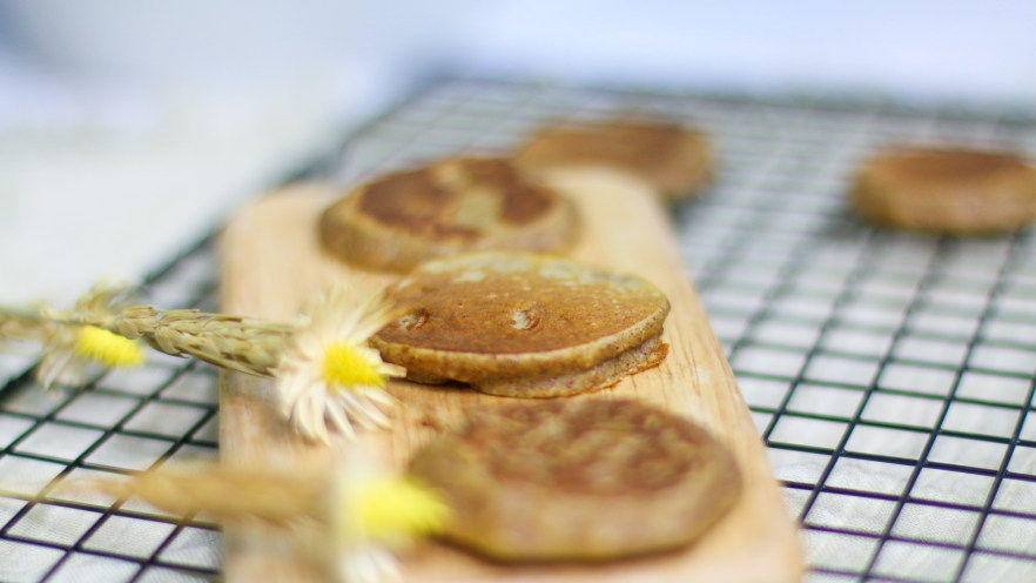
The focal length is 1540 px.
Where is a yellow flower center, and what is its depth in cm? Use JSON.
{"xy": [399, 508], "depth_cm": 32.0}
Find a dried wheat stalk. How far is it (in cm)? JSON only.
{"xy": [200, 336], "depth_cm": 38.6}
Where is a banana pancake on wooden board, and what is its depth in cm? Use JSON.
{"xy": [577, 480], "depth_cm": 33.9}
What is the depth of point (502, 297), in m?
0.42
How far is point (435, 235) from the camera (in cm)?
47.8
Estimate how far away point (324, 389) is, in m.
0.38
